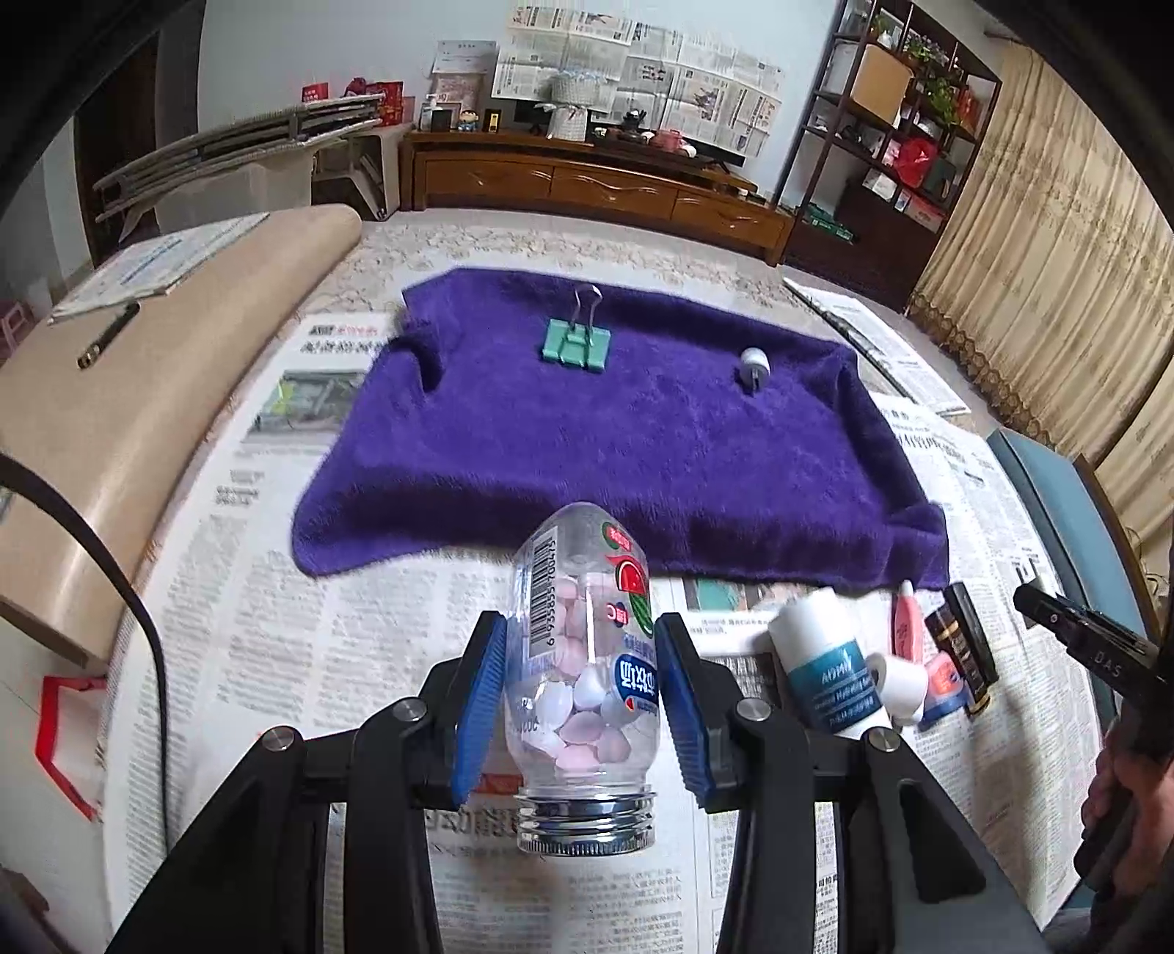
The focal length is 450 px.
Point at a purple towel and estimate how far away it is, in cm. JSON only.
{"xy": [467, 439], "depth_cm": 22.6}
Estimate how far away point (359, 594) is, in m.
0.17
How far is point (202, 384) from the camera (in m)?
0.20
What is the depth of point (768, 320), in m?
0.41
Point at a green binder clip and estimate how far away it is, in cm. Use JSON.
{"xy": [577, 346], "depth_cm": 27.7}
